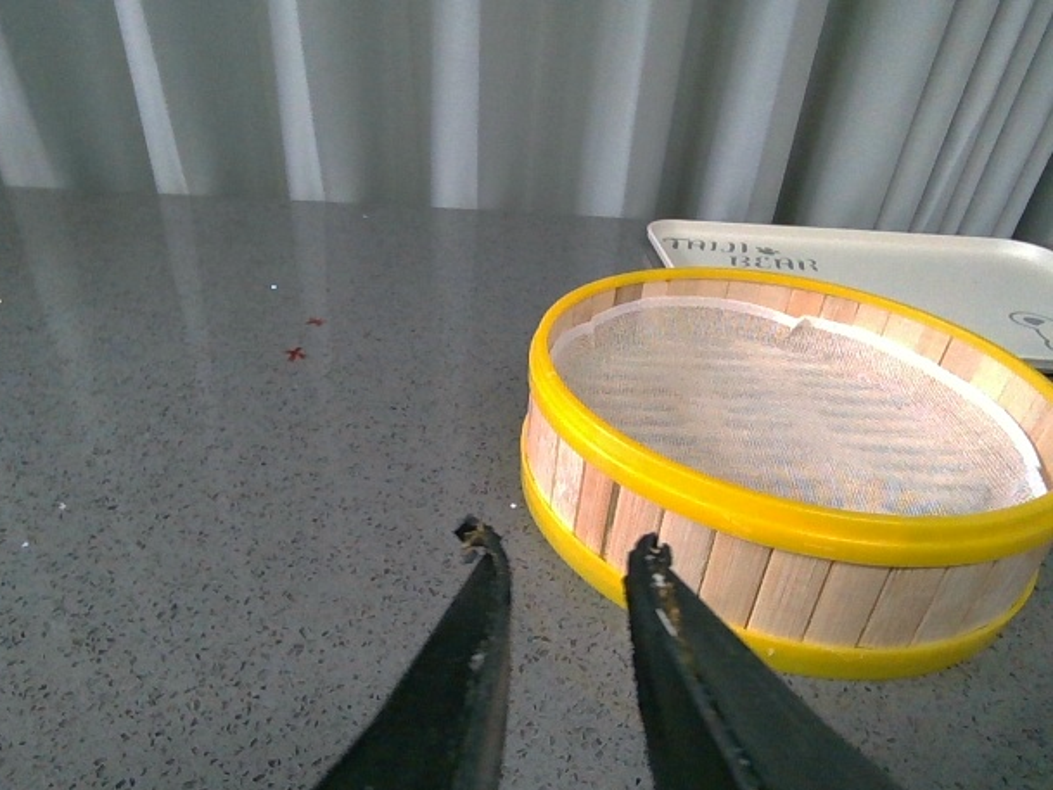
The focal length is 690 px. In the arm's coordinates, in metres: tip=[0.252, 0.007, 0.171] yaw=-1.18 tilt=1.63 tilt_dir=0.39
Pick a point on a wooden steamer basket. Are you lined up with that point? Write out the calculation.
Wooden steamer basket: pixel (836, 592)
Where the gripper would land, going straight down: below the picture
Error right in the picture: about 0.100 m
Error up in the picture: about 0.087 m
Picture right, in the arm's axes = (cos(yaw), sin(yaw)) = (cos(-1.18), sin(-1.18)) = (0.381, -0.925)
Picture up, in the arm's axes = (-sin(yaw), cos(yaw)) = (0.925, 0.381)
Move = error right * picture right + error up * picture up = 0.100 * (0.381, -0.925) + 0.087 * (0.925, 0.381) = (0.119, -0.059) m
Goal = tip + move = (0.252, 0.007) + (0.119, -0.059) = (0.371, -0.052) m
Distance to move = sqrt(0.119^2 + (-0.059)^2) = 0.133 m
Lined up (within 0.02 m)? 0.133 >= 0.02, so no
